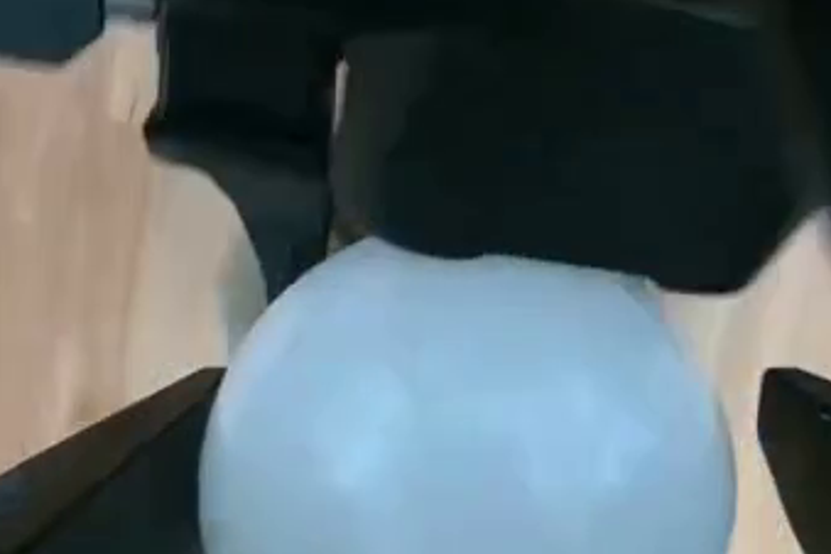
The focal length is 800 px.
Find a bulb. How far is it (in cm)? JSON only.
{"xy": [469, 464], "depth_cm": 7.9}
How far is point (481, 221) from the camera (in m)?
0.078
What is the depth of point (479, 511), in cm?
8.0
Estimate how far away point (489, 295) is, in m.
0.082
